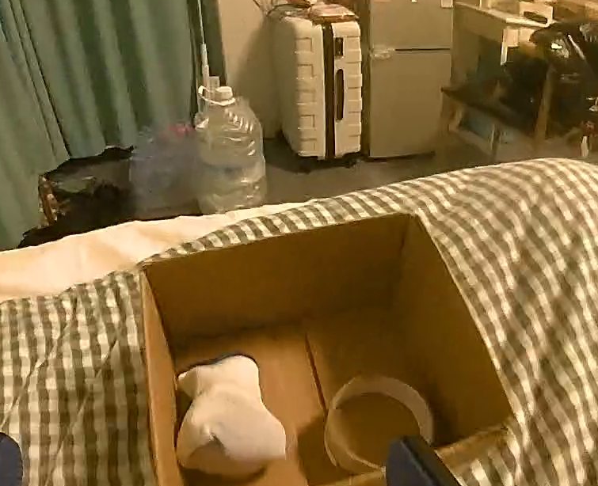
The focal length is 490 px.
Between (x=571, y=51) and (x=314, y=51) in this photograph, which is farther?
(x=314, y=51)

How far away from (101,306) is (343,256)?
10.05 inches

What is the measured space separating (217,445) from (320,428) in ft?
0.32

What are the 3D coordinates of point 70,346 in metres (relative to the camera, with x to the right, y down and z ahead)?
(-0.220, 0.099, 0.428)

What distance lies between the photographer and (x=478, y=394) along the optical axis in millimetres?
311

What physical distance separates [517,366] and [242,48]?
6.525 ft

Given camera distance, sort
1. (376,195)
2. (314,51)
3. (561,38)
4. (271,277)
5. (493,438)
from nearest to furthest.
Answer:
(493,438) → (271,277) → (376,195) → (561,38) → (314,51)

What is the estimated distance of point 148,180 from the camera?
67.61 inches

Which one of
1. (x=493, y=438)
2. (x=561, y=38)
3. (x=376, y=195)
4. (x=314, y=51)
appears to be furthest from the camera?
(x=314, y=51)

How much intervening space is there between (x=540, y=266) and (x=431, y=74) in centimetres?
172.5

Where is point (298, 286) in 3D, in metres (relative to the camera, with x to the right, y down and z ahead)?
(-0.001, 0.036, 0.404)

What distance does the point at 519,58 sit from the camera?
143.9cm

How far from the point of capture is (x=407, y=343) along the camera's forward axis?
41.1 cm

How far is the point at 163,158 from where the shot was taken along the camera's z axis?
1709mm

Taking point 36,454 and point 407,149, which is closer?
point 36,454

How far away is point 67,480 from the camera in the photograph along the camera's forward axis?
32.3 centimetres

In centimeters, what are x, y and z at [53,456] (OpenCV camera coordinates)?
(-20.0, 17.6, 33.8)

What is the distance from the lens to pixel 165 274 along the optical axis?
0.36 metres

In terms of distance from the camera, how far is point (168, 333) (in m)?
0.39

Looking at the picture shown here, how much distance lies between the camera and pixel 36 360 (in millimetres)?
414

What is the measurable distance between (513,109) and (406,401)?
1.48 m

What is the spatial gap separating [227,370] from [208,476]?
0.08 metres

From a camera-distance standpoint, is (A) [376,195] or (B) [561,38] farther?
(B) [561,38]
